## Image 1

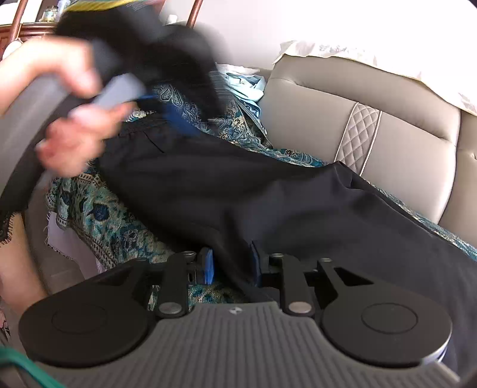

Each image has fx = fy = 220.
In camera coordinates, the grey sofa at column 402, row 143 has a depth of 48 cm.
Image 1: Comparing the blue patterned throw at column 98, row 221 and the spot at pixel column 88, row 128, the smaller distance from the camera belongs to the spot at pixel column 88, row 128.
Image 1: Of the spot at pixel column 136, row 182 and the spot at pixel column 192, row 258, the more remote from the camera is the spot at pixel column 136, row 182.
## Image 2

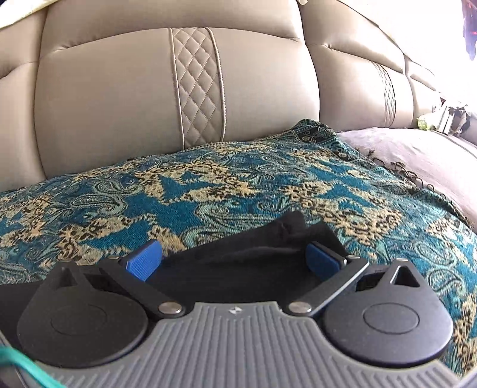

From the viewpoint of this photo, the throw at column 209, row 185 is 24 cm away.
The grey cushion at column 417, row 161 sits 39 cm from the camera.
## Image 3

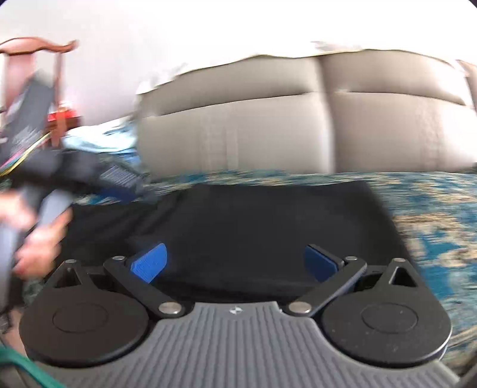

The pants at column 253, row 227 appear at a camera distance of 28 cm.
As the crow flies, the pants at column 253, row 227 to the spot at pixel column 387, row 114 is 57 cm.
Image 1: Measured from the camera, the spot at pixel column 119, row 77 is 12 cm away.
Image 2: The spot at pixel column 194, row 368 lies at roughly 3 cm from the camera.
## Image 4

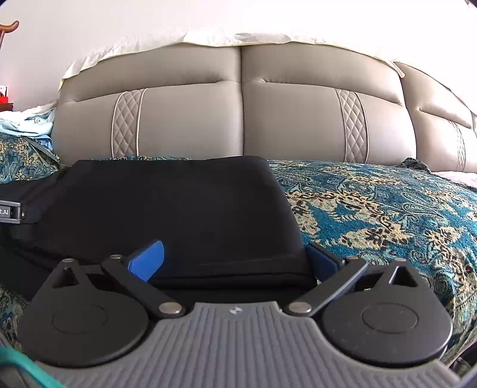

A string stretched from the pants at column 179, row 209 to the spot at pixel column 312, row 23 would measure 88 cm.
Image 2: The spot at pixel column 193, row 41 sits 35 cm from the camera.
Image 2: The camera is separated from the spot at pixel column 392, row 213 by 21 cm.
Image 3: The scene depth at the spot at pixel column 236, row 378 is 3 cm.
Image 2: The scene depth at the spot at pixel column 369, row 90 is 57 cm.
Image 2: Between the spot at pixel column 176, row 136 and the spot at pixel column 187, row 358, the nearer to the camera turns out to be the spot at pixel column 187, row 358.
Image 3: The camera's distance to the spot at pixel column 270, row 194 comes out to 33 cm.
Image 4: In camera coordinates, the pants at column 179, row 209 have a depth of 18 cm.
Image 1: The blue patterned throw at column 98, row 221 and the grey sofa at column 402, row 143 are 68 cm apart.
